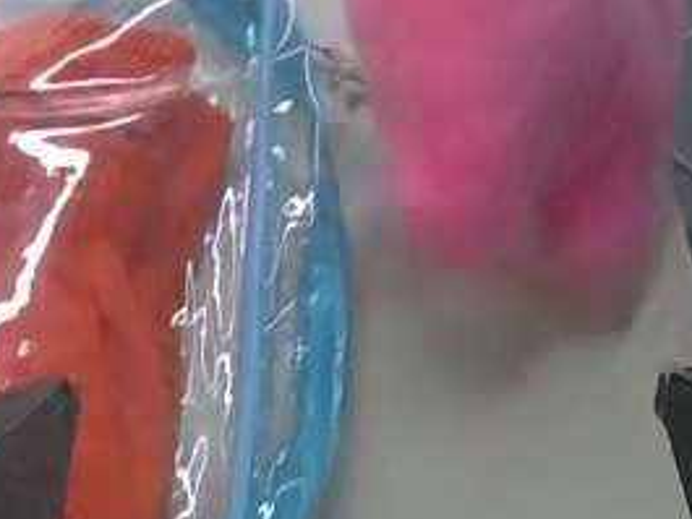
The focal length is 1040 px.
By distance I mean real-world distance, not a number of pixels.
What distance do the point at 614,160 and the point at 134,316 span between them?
5.13 inches

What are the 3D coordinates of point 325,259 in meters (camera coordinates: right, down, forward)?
(-0.006, 0.000, 0.270)

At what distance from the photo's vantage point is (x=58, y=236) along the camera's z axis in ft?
0.78

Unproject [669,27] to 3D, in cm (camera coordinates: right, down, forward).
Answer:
(8.2, -5.9, 27.6)

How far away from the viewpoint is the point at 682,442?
0.10m

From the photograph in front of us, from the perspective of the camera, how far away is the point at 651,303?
0.30 m

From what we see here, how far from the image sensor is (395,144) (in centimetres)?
26.2

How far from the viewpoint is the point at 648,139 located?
0.907 ft

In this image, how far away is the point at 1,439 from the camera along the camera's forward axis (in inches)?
2.97

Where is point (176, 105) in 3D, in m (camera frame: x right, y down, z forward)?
(-0.044, -0.040, 0.269)

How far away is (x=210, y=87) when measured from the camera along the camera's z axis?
294mm

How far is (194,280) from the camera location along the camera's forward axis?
0.826ft

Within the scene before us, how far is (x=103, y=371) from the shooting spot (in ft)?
0.72
